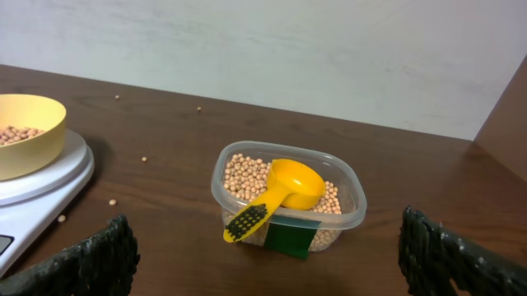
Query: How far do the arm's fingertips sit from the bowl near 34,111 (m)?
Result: Around 0.351 meters
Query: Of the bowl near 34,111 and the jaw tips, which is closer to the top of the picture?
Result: The bowl near 34,111
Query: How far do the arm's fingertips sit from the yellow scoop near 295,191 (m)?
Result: Around 0.172 meters
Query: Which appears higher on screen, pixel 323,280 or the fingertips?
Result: The fingertips
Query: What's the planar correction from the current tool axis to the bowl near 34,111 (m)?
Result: Left by 0.268 meters, then down by 0.020 meters
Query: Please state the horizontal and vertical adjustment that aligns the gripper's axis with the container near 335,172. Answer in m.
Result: Right by 0.090 meters, then down by 0.093 meters
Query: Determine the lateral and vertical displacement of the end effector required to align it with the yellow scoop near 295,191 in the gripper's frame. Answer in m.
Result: Right by 0.033 meters, then down by 0.079 meters
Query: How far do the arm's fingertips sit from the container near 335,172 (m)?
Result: Around 0.249 meters
